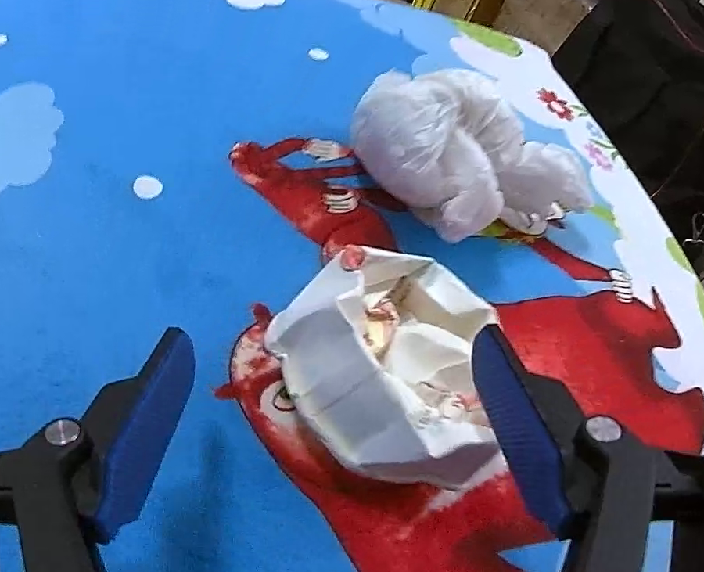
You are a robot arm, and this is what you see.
Q: Could you tell me how far apart the surface at x=327, y=55 and the surface at x=156, y=181 really are, in centimeters?
A: 15.9
Q: Give a pixel on the white plastic bag, and its distance along the optical axis in centimeters.
A: x=462, y=144, 17.7 centimetres
Q: How far do you reckon the surface at x=476, y=367 is from the surface at x=99, y=40, in centimeters?
A: 26.5
